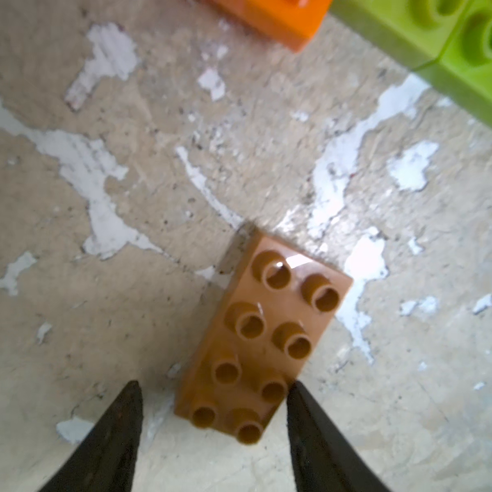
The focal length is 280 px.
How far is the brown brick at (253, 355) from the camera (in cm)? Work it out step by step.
Actual size ≈ 6.3 cm
Endpoints: (215, 430), (305, 253)
Size in pixels = sqrt((305 - 215)^2 + (430 - 253)^2) = 199 px
Distance = focal length * actual size / size in pixels = 280 * 6.3 / 199 = 8.9 cm
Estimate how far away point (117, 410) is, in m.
0.079
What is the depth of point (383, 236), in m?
0.090
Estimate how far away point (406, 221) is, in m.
0.089
